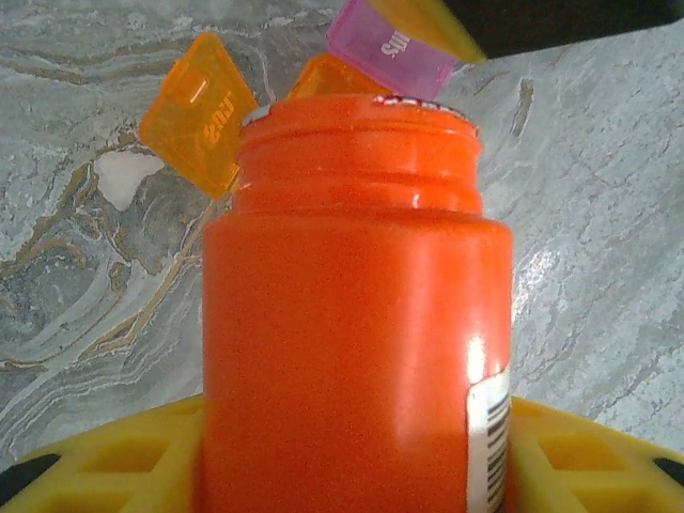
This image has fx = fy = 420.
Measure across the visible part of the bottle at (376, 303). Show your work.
Actual size ≈ 4.5 cm
Edges: (203, 303), (510, 303)
Size in the image = 510 - 203 = 307 px
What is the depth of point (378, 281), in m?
0.051
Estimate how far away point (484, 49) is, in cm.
8.5
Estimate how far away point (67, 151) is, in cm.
13.6
